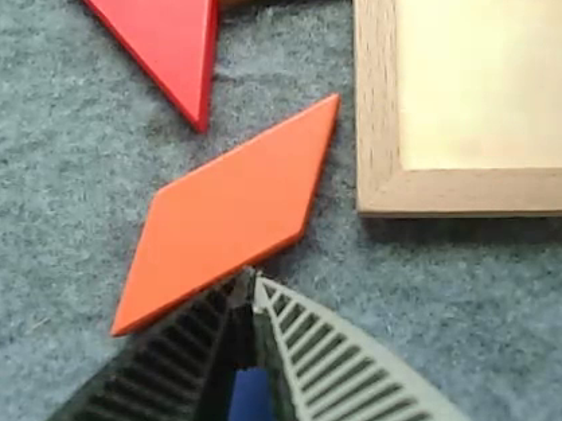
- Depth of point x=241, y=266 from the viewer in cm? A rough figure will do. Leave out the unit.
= 14
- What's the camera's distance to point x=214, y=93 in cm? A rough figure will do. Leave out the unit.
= 15
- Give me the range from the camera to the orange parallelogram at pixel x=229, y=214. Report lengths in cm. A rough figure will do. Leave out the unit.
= 14
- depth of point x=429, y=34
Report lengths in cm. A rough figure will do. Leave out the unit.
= 15
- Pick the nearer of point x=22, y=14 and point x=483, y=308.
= point x=483, y=308
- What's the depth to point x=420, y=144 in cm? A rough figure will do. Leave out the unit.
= 14
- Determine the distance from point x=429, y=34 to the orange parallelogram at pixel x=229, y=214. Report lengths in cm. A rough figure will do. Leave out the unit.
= 7
